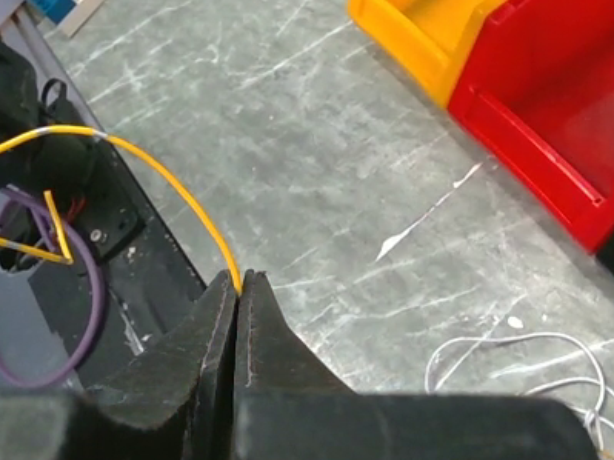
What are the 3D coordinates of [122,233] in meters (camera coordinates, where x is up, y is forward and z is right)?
(-0.002, 0.472, -0.147)

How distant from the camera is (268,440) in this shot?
3.2cm

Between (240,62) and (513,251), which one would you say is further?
(240,62)

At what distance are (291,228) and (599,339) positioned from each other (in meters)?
0.20

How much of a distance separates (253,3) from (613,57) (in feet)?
0.96

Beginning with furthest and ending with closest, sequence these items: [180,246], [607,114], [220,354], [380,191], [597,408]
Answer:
[180,246]
[380,191]
[607,114]
[597,408]
[220,354]

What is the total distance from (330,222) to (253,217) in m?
0.06

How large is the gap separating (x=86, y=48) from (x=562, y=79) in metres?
0.46

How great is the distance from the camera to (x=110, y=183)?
19.67 inches

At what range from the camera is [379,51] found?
448 millimetres

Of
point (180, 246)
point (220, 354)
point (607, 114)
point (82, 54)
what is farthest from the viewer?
point (82, 54)

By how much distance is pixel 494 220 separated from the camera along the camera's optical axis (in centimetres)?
36.7

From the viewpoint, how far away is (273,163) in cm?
45.0

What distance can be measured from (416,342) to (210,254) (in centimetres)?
16.5

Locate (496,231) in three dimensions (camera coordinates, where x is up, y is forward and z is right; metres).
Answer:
(-0.001, 0.364, 0.111)

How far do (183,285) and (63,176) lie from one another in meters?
0.14

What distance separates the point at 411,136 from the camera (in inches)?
16.18

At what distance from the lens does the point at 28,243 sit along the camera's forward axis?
0.52m

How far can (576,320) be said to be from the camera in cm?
32.9

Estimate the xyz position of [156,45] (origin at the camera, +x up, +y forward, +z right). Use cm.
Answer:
(17.5, 55.9, -14.3)

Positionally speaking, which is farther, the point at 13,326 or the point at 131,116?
the point at 131,116

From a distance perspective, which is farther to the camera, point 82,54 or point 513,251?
point 82,54

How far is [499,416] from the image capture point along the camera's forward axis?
0.03 m
